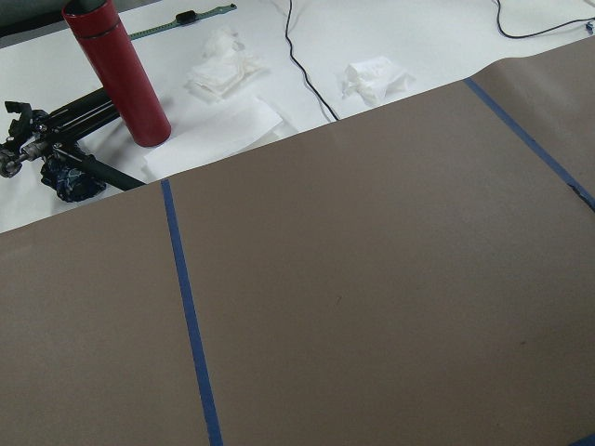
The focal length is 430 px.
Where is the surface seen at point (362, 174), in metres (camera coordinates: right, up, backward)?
(0.071, 0.057, -0.482)

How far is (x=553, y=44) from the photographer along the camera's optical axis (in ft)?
2.45

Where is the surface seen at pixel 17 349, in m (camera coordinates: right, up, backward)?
(-0.267, -0.118, -0.409)

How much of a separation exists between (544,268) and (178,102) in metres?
0.64

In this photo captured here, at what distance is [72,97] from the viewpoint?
2.696 feet

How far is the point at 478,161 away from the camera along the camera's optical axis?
18.58 inches

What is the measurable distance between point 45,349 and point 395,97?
1.962ft

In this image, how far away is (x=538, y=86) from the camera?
1.723ft

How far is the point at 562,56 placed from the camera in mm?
552

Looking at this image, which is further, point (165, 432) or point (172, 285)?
point (172, 285)

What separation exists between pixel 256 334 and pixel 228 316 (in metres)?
0.03

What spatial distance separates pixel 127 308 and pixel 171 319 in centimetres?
4.9

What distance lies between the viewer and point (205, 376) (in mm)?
372

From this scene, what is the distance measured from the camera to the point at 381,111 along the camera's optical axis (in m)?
0.54

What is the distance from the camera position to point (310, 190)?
0.48 meters

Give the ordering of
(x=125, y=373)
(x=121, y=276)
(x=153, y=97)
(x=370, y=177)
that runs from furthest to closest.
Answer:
(x=153, y=97) → (x=370, y=177) → (x=121, y=276) → (x=125, y=373)

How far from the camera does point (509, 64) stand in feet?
1.81

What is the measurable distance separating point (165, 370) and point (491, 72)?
0.51m

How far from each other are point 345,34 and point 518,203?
1.785 feet

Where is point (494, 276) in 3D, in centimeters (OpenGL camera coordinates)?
(17.8, -4.6, -39.2)

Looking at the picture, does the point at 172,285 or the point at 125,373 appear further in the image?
the point at 172,285

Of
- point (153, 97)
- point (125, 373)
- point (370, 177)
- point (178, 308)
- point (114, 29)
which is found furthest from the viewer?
point (153, 97)
